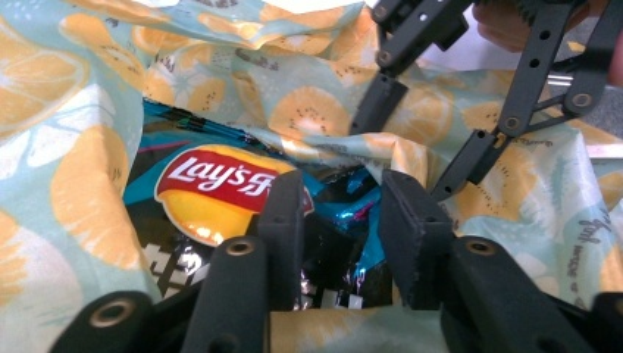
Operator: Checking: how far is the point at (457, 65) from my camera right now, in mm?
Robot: About 238 millimeters from the camera.
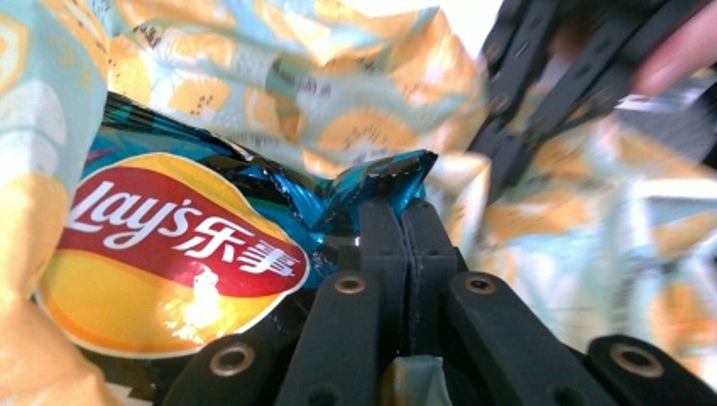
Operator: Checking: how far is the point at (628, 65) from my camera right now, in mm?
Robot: About 134 millimeters from the camera.
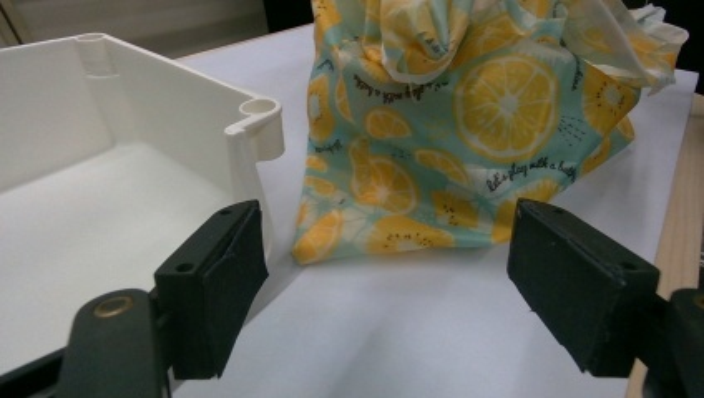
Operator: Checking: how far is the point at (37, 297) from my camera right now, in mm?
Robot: About 182 millimeters from the camera.
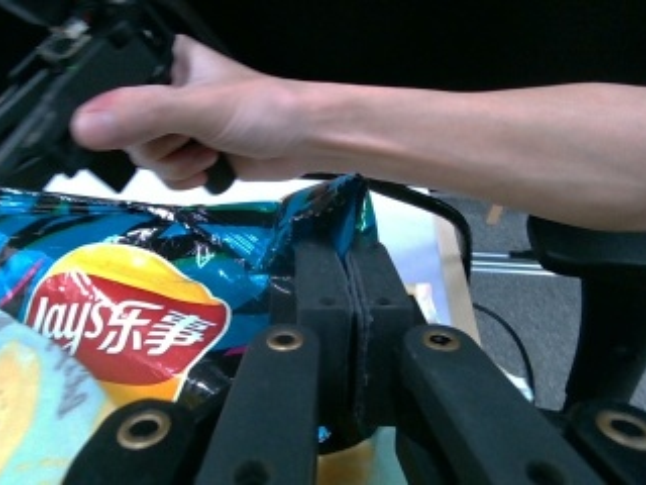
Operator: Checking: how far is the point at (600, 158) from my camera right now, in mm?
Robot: About 238 millimeters from the camera.
